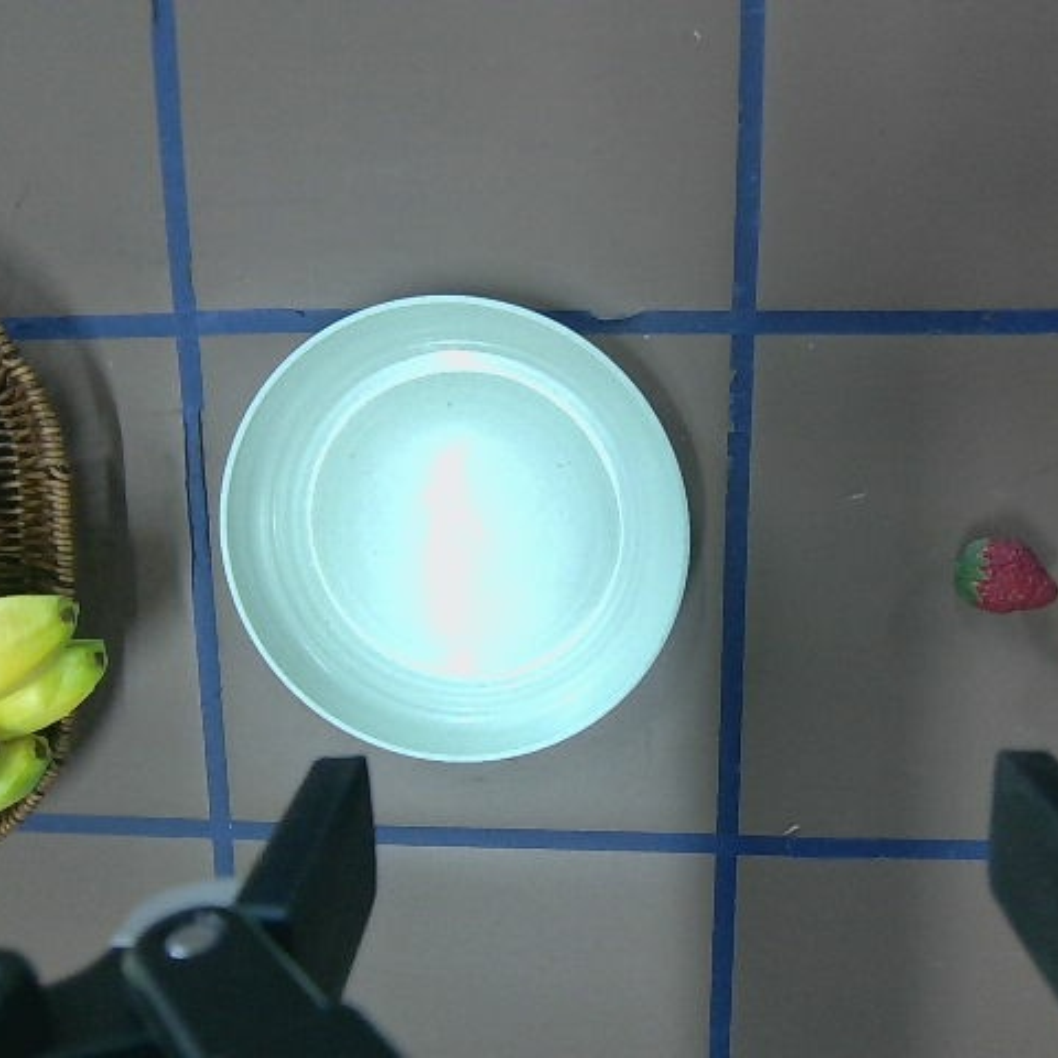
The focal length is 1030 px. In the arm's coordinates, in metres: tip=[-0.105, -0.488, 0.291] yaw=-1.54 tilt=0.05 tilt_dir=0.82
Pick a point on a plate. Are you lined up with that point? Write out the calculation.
Plate: pixel (459, 527)
Going straight down, the gripper lands at: (672, 507)
Offset right in the image ≈ -0.091 m
Offset up in the image ≈ -0.009 m
Image right, in the arm's axes = (cos(yaw), sin(yaw)) = (cos(-1.54), sin(-1.54)) = (0.031, -1.000)
Image up, in the arm's axes = (-sin(yaw), cos(yaw)) = (1.000, 0.031)
Move = offset right × image right + offset up × image up = -0.091 × (0.031, -1.000) + (-0.009) × (1.000, 0.031) = (-0.012, 0.091) m
Target = tip + move = (-0.105, -0.488) + (-0.012, 0.091) = (-0.117, -0.397) m
Distance to move = √((-0.012)² + 0.091²) = 0.092 m
Lined up (within 0.02 m)? 0.092 ≥ 0.02, so no
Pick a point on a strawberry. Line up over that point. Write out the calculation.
Strawberry: pixel (1001, 578)
Going straight down, the gripper lands at: (672, 507)
Offset right in the image ≈ 0.132 m
Offset up in the image ≈ -0.028 m
Image right, in the arm's axes = (cos(yaw), sin(yaw)) = (cos(-1.54), sin(-1.54)) = (0.031, -1.000)
Image up, in the arm's axes = (-sin(yaw), cos(yaw)) = (1.000, 0.031)
Move = offset right × image right + offset up × image up = 0.132 × (0.031, -1.000) + (-0.028) × (1.000, 0.031) = (-0.024, -0.133) m
Target = tip + move = (-0.105, -0.488) + (-0.024, -0.133) = (-0.129, -0.621) m
Distance to move = √((-0.024)² + (-0.133)²) = 0.135 m
Lined up already (within 0.02 m)? 0.135 ≥ 0.02, so no
